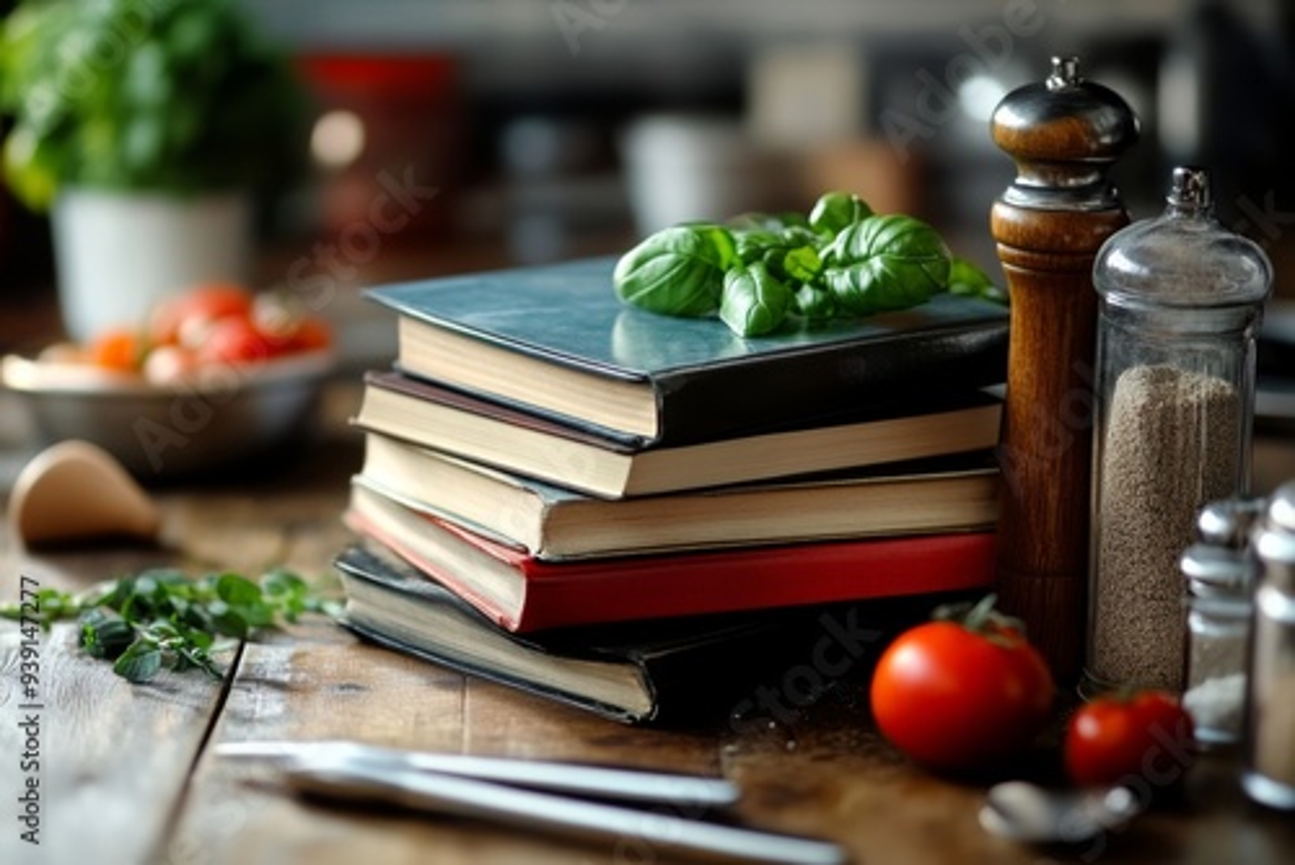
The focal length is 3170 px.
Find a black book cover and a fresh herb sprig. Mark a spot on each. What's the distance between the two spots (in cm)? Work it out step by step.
Black book cover: at (620, 651), depth: about 101.5 cm
Fresh herb sprig: at (796, 265), depth: about 106.4 cm
Gap across the image: about 13.9 cm
Depth gap = 106.4 - 101.5 = 4.9 cm
Total distance = sqrt(gap across the image^2 + depth gap^2) = sqrt(13.9^2 + 4.9^2) = 14.7 cm
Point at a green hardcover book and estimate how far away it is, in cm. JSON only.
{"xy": [677, 356], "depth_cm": 101.6}
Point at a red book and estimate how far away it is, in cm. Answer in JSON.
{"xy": [666, 576], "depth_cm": 102.6}
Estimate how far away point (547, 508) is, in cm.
101.3
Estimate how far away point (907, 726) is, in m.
0.97
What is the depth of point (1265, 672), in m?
0.93
